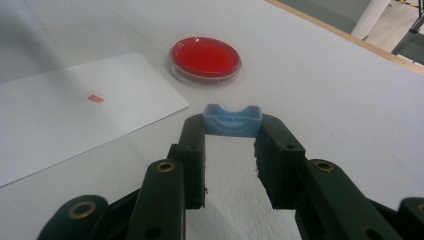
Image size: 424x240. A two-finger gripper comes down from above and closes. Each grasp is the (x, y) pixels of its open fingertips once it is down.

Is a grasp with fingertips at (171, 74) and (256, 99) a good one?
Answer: No

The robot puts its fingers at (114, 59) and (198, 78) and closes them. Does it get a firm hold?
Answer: No

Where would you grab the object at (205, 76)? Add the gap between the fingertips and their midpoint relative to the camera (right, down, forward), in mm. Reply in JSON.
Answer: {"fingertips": [[165, 57], [244, 70]], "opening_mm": 90, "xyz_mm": [-7, -62, 245]}

